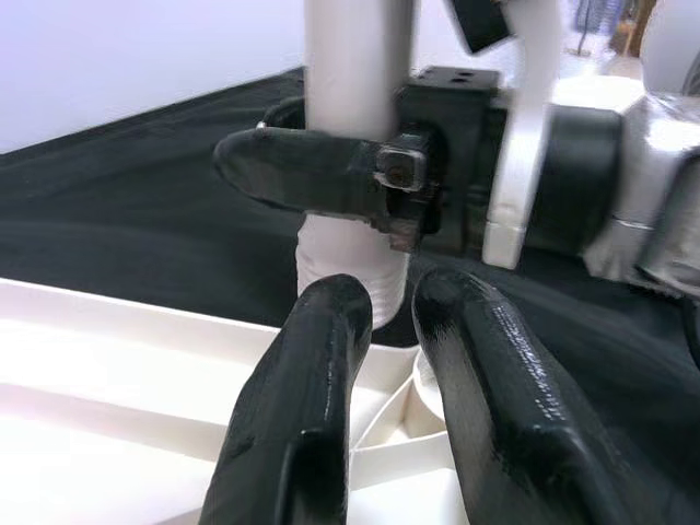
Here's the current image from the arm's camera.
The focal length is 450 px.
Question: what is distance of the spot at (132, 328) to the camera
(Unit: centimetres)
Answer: 25.9 centimetres.

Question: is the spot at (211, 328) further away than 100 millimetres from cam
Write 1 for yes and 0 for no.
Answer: 1

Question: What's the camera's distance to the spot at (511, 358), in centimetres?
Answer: Estimated at 6.3 centimetres.

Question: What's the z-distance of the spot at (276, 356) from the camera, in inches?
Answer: Roughly 2.7 inches from the viewpoint.

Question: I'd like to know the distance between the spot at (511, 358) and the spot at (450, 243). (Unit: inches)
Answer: Best guess: 3.9 inches.

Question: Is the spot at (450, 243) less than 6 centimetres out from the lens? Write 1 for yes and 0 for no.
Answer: 0

